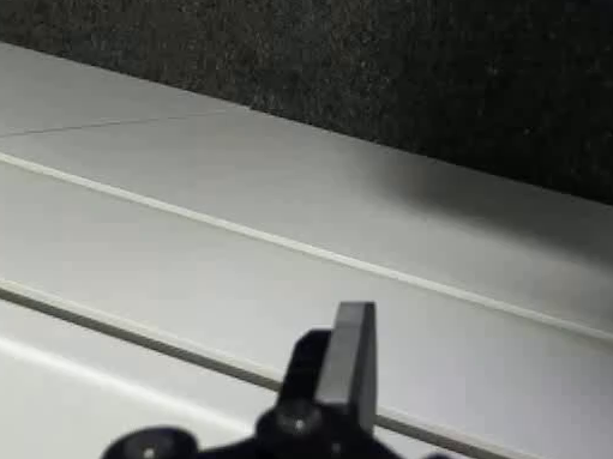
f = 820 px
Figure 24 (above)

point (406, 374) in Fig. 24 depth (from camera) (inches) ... 14.6
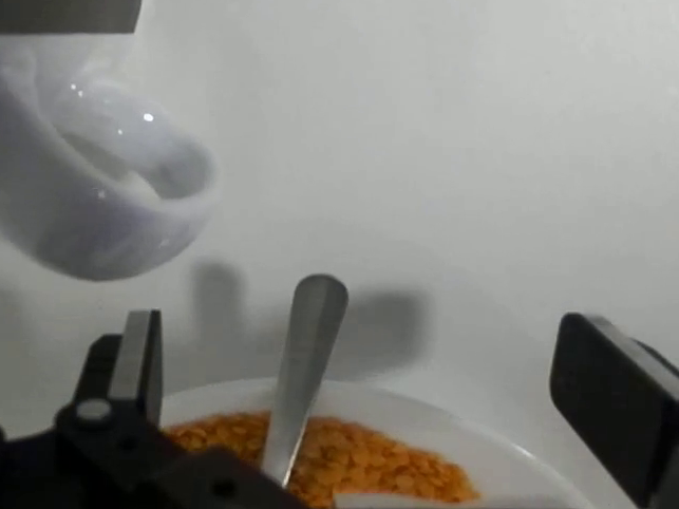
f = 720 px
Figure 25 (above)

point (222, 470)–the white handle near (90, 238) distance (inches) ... 1.5
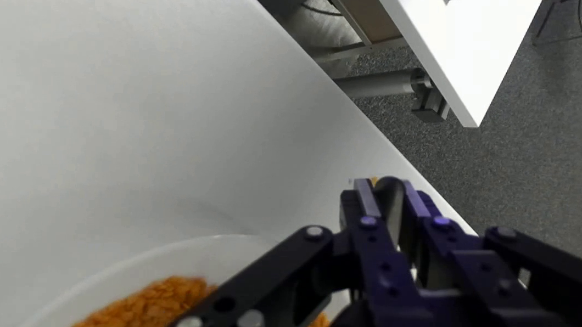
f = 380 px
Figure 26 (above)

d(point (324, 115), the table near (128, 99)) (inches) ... 3.8
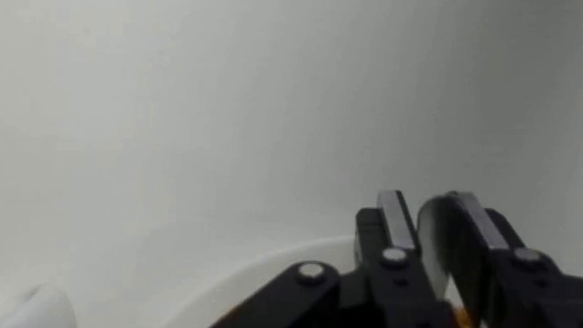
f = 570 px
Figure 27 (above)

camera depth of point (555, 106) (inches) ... 7.8
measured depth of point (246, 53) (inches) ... 7.6
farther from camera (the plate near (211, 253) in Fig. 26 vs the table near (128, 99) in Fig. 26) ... plate
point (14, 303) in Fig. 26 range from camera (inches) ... 5.3
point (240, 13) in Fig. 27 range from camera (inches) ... 7.5
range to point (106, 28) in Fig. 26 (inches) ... 5.6
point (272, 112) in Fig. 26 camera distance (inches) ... 7.3
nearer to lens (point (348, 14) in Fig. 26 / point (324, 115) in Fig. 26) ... point (324, 115) in Fig. 26
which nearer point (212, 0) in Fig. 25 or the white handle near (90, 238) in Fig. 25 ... white handle near (90, 238) in Fig. 25
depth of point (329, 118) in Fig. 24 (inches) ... 49.1
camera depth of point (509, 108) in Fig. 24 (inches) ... 44.7
